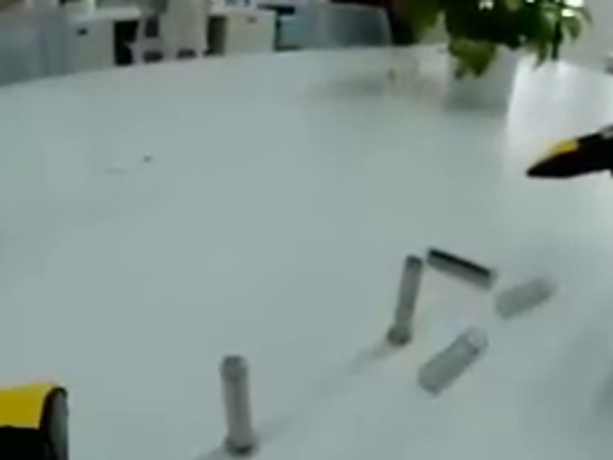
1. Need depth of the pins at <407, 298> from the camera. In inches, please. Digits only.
11.2
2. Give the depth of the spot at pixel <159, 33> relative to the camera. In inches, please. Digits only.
101.9
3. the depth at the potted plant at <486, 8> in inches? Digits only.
30.8
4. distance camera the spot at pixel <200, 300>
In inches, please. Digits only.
13.1
